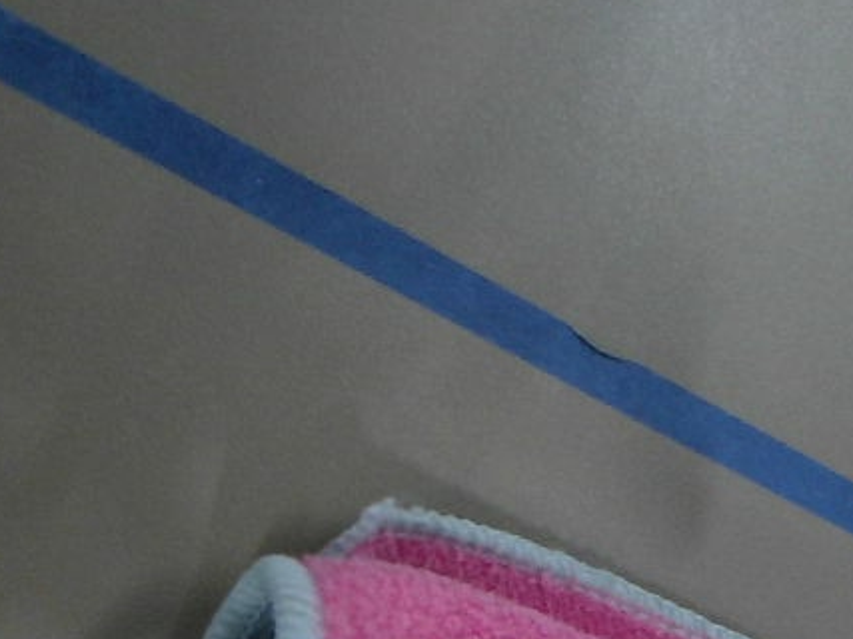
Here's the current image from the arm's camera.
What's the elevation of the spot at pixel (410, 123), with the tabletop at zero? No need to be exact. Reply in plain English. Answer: Its height is 0 mm.
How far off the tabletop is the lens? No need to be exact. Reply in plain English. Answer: The camera is at 165 mm.
